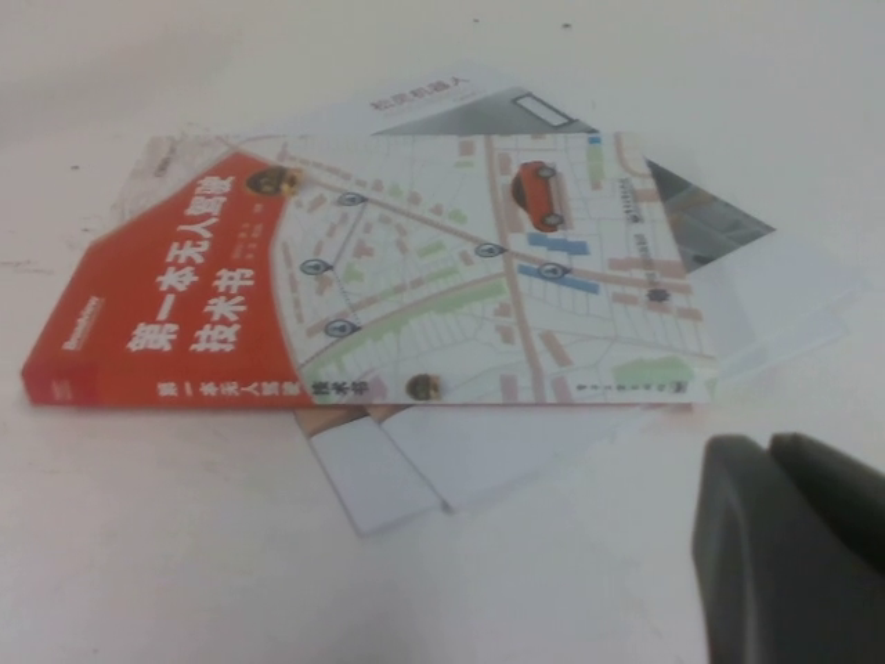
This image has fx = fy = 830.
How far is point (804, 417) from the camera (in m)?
0.303
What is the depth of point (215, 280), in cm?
33.6
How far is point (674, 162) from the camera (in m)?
0.445
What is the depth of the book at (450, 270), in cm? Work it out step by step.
Real span ≈ 24.5 cm
Endpoints: (76, 272), (683, 269)
Span in pixels = sqrt((683 - 76)^2 + (272 - 269)^2) = 607 px
Depth = focal length * real span / span in pixels = 830 * 24.5 / 607 = 33.5 cm
